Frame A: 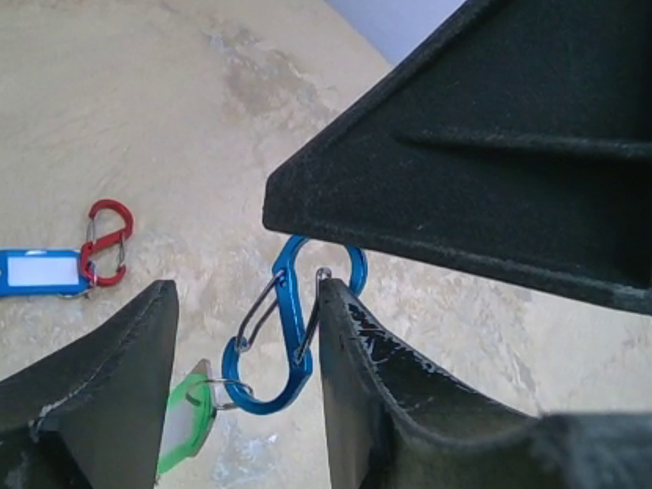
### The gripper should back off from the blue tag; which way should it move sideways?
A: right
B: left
A

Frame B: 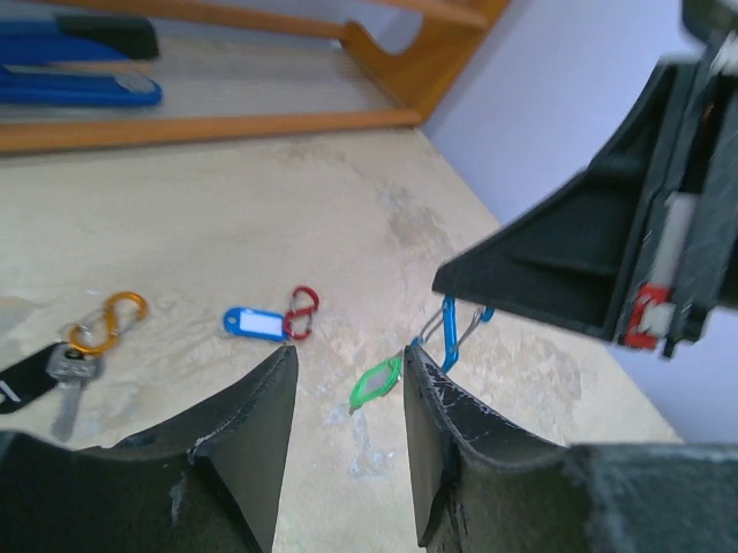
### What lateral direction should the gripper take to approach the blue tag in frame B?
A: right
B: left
B

